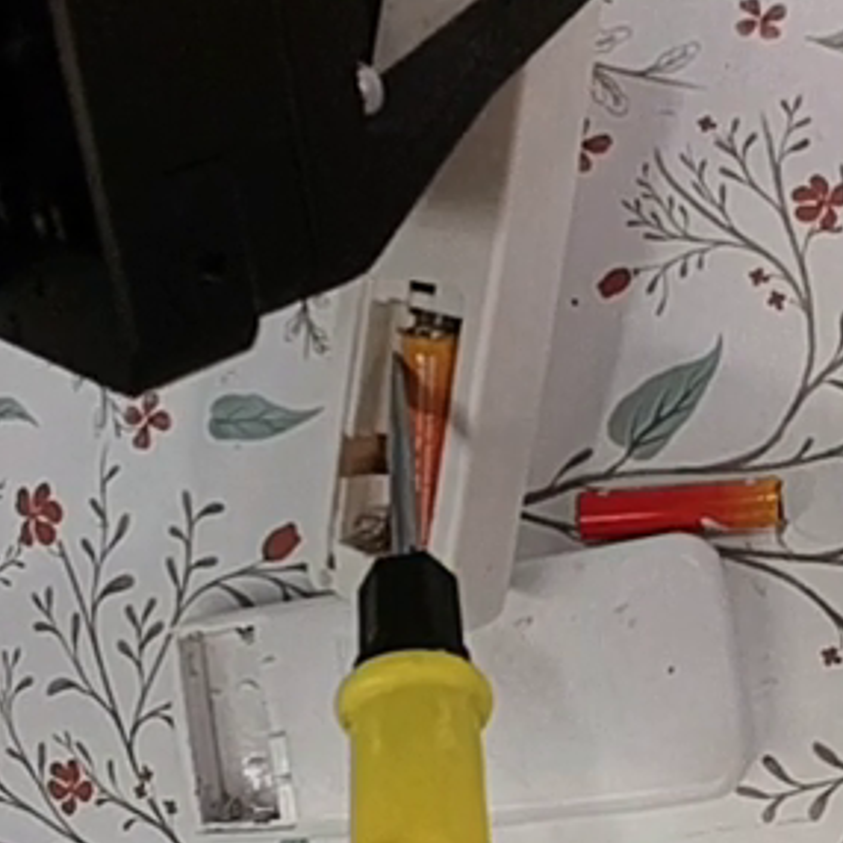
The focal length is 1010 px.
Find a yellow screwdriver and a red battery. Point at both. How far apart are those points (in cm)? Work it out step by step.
Yellow screwdriver: at (420, 838), depth ≈ 9.7 cm
Red battery: at (682, 511), depth ≈ 20.0 cm
Gap across the image ≈ 6.2 cm
Depth gap = 20.0 − 9.7 = 10.3 cm
Total distance = √(gap across the image² + depth gap²) = √(6.2² + 10.3²) = 12.0 cm
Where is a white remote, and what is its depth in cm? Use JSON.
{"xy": [505, 308], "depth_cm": 15.8}
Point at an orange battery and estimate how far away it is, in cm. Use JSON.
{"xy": [437, 369], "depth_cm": 16.3}
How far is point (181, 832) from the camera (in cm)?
24.8
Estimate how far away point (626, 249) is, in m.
0.218
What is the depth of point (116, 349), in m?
0.084
